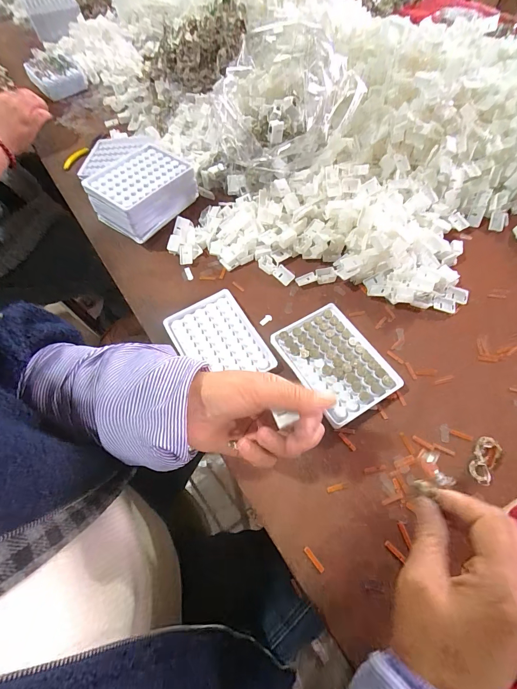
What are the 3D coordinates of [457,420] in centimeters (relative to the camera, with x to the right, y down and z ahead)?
(21.7, 8.3, 34.1)

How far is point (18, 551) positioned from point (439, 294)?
0.485 m

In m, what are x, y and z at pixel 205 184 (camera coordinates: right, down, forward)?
(-0.089, -0.271, 0.529)

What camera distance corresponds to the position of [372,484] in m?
0.307

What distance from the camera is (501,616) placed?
0.170m

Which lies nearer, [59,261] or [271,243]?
[271,243]

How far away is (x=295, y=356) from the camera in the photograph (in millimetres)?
365

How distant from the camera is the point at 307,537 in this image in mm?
286

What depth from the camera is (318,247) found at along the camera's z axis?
17.26 inches

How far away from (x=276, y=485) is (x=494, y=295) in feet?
1.239

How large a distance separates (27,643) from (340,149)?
2.076 feet

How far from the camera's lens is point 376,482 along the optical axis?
30.8cm

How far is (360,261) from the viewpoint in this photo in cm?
41.4

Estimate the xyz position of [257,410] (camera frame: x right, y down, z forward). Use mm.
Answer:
(-1, 52, 250)

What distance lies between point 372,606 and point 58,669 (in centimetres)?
22.7

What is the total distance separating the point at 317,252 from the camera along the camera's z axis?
17.42 inches

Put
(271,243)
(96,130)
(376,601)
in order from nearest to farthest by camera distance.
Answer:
(376,601)
(271,243)
(96,130)

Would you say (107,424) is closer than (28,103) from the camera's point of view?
Yes

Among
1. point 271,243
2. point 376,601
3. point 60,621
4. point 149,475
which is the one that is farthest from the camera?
point 149,475

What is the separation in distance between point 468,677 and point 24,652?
0.814 feet

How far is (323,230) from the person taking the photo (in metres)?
0.445

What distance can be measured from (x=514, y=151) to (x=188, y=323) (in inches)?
22.17

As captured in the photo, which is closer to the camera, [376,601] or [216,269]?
[376,601]
